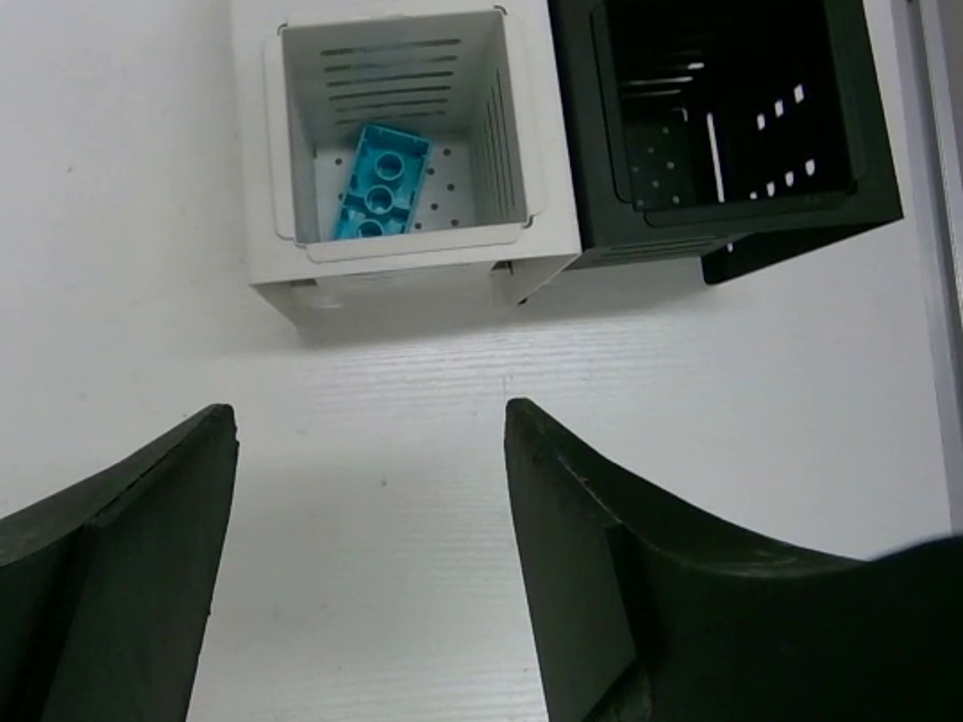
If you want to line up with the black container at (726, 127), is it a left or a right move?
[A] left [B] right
[B]
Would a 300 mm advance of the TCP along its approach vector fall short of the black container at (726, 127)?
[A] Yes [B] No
[B]
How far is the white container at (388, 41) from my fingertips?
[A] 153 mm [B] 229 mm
[A]
